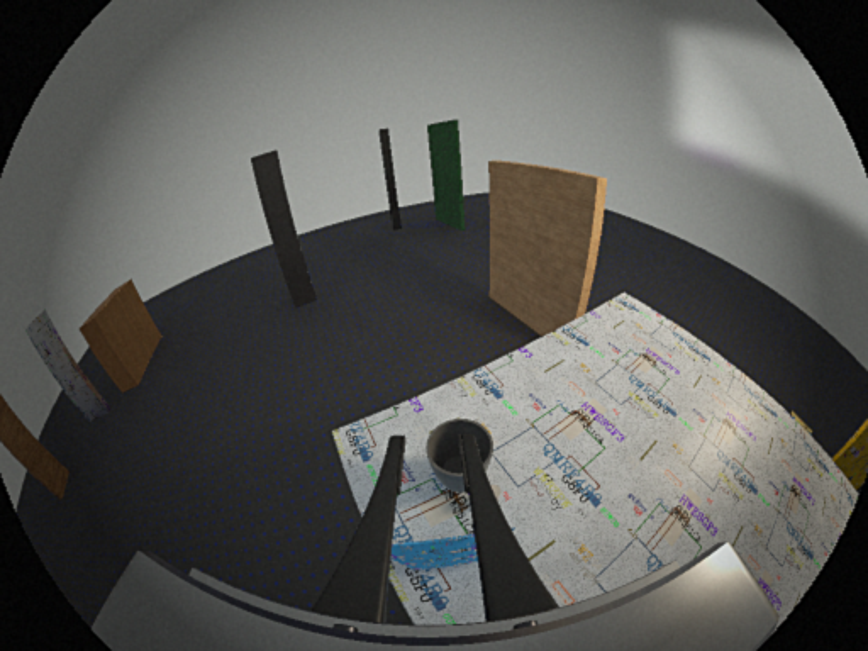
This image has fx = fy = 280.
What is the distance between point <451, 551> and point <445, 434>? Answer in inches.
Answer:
7.2
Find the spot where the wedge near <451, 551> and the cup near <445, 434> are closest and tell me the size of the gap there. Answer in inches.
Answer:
2.4
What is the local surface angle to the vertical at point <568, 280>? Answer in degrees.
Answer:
0
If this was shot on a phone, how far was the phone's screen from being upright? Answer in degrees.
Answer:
36
